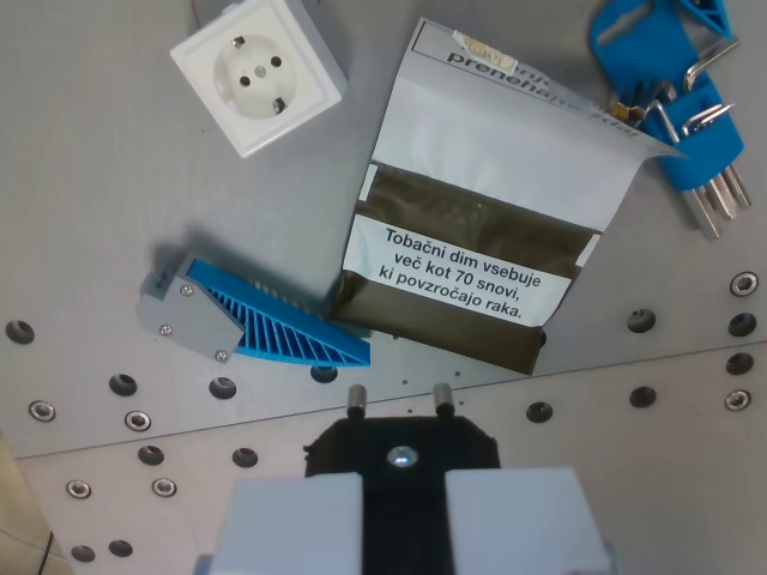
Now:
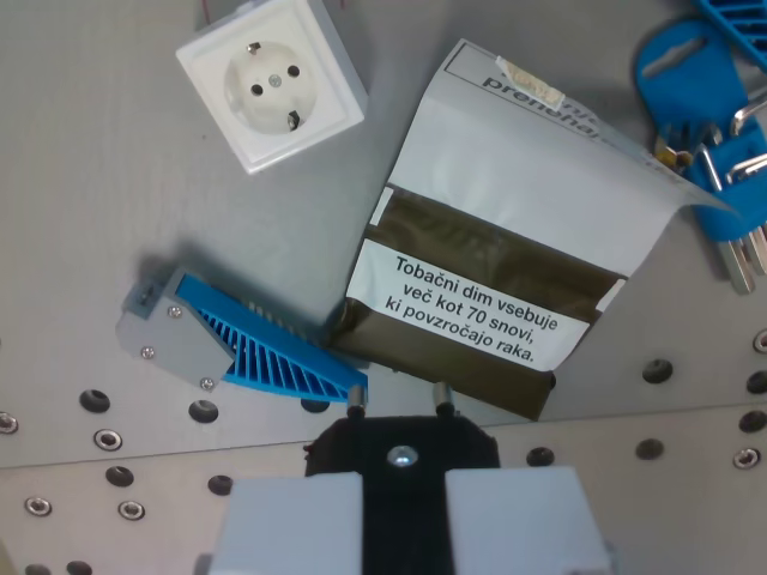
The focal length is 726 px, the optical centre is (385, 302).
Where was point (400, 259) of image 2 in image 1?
[390, 230]
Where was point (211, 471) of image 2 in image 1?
[234, 444]
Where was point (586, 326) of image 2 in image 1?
[568, 281]
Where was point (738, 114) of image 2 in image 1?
[690, 71]
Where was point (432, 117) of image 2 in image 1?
[406, 96]
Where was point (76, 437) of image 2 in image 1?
[108, 421]
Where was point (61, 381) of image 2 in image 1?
[91, 368]
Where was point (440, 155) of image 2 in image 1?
[417, 129]
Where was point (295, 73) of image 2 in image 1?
[278, 63]
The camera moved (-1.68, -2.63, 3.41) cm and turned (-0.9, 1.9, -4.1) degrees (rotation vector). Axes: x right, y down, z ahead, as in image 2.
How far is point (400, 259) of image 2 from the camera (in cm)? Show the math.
Match in image 1: (390, 230)
Lens distortion: small
With the camera's turn undone = (390, 230) rotated by (0.9, -1.9, 4.1) degrees = (371, 218)
Shift in y = 218 - 259 = -41 px
Pixels from centre = 218 - 302 = -84 px
Depth = (focal length · move down - pixels from centre · move ahead) / shift = (726 · (-2.63) - (-84) · 3.41) / (-41) = (-1909.38 - (-286.44)) / (-41) = -1622.94 / (-41) = 39.6 cm
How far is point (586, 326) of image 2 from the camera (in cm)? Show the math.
Match in image 1: (568, 281)
Lens distortion: small
With the camera's turn undone = (568, 281) rotated by (0.9, -1.9, 4.1) degrees = (544, 282)
Shift in y = 282 - 326 = -44 px
Pixels from centre = 282 - 302 = -20 px
Depth = (focal length · move down - pixels from centre · move ahead) / shift = (726 · (-2.63) - (-20) · 3.41) / (-44) = (-1909.38 - (-68.2)) / (-44) = -1841.18 / (-44) = 41.8 cm
